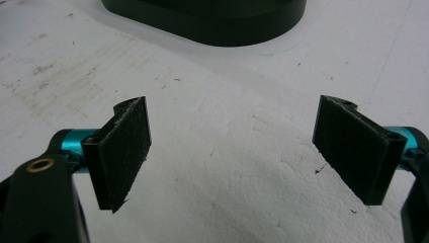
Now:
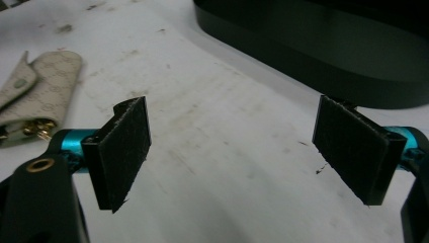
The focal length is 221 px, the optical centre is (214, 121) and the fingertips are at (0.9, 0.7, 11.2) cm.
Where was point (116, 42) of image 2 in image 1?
[25, 29]
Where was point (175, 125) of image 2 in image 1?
[74, 86]
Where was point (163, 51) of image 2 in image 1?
[70, 31]
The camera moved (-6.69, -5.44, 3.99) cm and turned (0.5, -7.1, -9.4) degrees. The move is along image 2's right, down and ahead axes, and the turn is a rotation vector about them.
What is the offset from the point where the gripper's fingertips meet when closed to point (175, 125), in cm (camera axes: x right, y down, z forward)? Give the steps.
In image 1: (74, 86)
Lens distortion: small
Corrected for the turn = (74, 86) rotated by (-0.5, 7.1, 9.4) degrees = (117, 71)
Shift in x = 117 - 175 = -58 px
Pixels from centre = 117 - 214 = -97 px
Depth = (focal length * move right - pixels from centre * move ahead) / shift = (221 * (-6.69) - (-97) * 3.99) / (-58) = (-1478.49 - (-387.03)) / (-58) = -1091.46 / (-58) = 18.8 cm
Right of the camera = (x - centre x) * depth / focal length = (175 - 214) * 18.8 / 221 = -3.3 cm
Down from the camera = (y - centre y) * depth / focal length = (125 - 121) * 18.8 / 221 = 0.3 cm
Offset = (right, down, depth) - fingertips = (-3.3, 0.3, 18.8) - (0.9, 0.7, 11.2) = (-4.2, -0.4, 7.6) cm
Between the fingers? no
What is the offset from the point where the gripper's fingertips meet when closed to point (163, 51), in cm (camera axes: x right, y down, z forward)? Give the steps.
In image 1: (70, 31)
Lens distortion: small
Corrected for the turn = (70, 31) rotated by (-0.5, 7.1, 9.4) degrees = (121, 20)
Shift in x = 121 - 163 = -42 px
Pixels from centre = 121 - 214 = -93 px
Depth = (focal length * move right - pixels from centre * move ahead) / shift = (221 * (-6.69) - (-93) * 3.99) / (-42) = (-1478.49 - (-371.07)) / (-42) = -1107.42 / (-42) = 26.4 cm
Right of the camera = (x - centre x) * depth / focal length = (163 - 214) * 26.4 / 221 = -6.1 cm
Down from the camera = (y - centre y) * depth / focal length = (51 - 121) * 26.4 / 221 = -8.4 cm
Offset = (right, down, depth) - fingertips = (-6.1, -8.4, 26.4) - (0.9, 0.7, 11.2) = (-7.0, -9.1, 15.2) cm
Between the fingers? no
